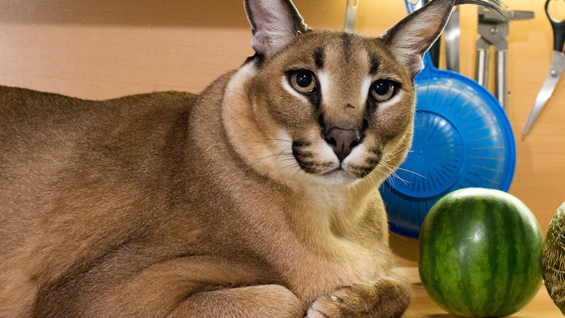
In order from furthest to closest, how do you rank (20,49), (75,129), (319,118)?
(20,49)
(75,129)
(319,118)

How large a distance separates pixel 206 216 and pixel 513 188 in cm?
155

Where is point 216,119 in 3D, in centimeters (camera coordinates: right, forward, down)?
(-17, 150, -10)

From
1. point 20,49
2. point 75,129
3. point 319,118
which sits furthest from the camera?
point 20,49

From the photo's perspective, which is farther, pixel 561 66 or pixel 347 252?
pixel 561 66

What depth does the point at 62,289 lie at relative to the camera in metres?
1.33

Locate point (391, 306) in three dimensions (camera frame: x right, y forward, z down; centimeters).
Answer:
(27, 144, 37)

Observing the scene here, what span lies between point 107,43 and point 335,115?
1270mm

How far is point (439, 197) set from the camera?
198cm

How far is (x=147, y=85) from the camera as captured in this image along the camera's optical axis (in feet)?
7.33

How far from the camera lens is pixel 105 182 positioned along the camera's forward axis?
4.82ft

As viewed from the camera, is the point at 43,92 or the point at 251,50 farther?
the point at 251,50

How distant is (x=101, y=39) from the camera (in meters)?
2.20

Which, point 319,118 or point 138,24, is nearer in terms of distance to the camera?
point 319,118

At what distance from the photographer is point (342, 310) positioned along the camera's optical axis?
1.32 m

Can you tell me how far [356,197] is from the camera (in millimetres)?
1504

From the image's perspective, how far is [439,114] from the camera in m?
1.97

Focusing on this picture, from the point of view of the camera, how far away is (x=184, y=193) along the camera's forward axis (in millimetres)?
1419

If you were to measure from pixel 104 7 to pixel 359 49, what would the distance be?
4.01ft

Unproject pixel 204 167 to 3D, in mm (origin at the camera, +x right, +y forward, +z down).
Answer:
(-196, 1449, 22)

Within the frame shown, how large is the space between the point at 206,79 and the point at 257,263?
110cm

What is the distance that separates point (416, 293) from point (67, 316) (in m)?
1.23

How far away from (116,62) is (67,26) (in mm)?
223
